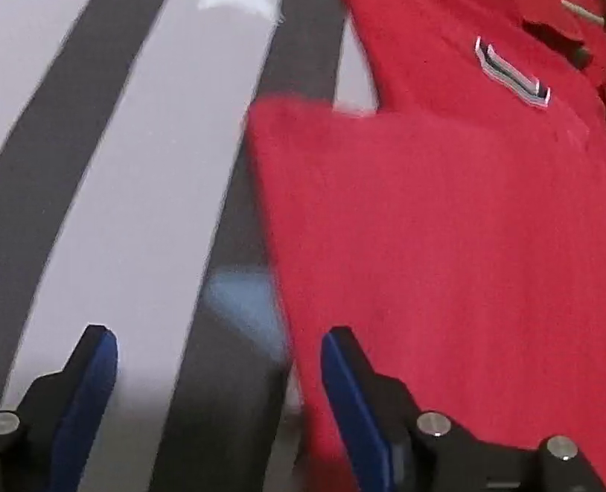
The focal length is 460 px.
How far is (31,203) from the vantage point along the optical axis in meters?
0.15

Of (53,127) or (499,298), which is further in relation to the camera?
(499,298)

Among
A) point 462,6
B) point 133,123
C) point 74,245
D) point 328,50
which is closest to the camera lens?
point 74,245

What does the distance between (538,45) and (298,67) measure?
0.21 m

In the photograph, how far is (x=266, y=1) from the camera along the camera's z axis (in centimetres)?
22.6

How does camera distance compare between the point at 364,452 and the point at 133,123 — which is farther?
the point at 133,123

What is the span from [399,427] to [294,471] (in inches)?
3.45

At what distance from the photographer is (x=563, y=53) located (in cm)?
30.4

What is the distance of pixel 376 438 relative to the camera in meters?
0.08

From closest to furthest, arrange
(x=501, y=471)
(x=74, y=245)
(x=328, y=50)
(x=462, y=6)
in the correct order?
(x=501, y=471), (x=74, y=245), (x=328, y=50), (x=462, y=6)

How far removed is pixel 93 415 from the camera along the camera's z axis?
0.291ft

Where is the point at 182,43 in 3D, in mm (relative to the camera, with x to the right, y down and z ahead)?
(-56, -98, 198)

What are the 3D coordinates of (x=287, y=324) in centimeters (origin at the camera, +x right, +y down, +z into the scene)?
(-0.5, 2.9, 16.7)

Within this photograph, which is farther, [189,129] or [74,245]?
[189,129]

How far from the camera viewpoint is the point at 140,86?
183 mm

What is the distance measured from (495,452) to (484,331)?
113 millimetres

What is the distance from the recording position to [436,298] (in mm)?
184

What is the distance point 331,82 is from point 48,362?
181 millimetres

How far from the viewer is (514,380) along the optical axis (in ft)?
0.61

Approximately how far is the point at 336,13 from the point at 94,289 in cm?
20.1

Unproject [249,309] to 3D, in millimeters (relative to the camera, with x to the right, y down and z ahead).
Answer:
(-19, 24, 167)

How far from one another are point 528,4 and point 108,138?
1.092 ft

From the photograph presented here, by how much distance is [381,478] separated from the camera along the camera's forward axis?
0.07 metres
